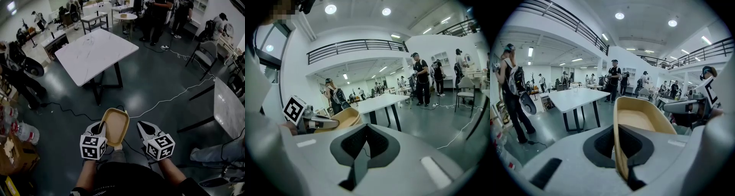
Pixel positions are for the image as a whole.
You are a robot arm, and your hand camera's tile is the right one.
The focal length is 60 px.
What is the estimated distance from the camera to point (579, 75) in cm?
509.9

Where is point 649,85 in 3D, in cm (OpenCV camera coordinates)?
(264.7, -84.5, 378.7)

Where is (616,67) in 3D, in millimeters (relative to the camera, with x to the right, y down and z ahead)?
(95, -1131, 2008)

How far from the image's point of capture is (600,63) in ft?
11.565

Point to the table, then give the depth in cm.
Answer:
(572, 98), 52.1 cm

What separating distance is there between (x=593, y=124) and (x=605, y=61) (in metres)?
4.709

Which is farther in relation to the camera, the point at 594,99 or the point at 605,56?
the point at 605,56

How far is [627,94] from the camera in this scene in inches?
160.89

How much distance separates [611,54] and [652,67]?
3.243 m

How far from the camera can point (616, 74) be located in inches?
78.29

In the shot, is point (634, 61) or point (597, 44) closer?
point (597, 44)

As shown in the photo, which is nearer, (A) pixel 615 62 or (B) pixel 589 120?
(B) pixel 589 120

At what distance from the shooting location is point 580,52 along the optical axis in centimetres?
280.4

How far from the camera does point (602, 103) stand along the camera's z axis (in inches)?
87.36

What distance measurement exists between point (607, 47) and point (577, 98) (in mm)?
5313

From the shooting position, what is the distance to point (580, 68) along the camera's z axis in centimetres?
499.1

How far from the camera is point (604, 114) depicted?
1.587 m

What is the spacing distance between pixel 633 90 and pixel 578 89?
3731 mm
